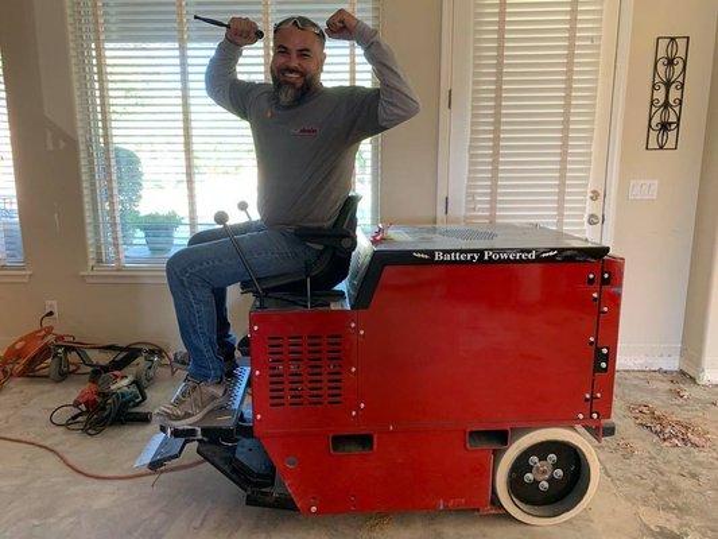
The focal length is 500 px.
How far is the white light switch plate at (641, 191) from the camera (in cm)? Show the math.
Edge pixels: (628, 189), (658, 189)
Real span: about 17.6 cm
Span in the image = 658 - 628 = 30 px
Depth = focal length * real span / span in the image = 500 * 17.6 / 30 = 293.3 cm
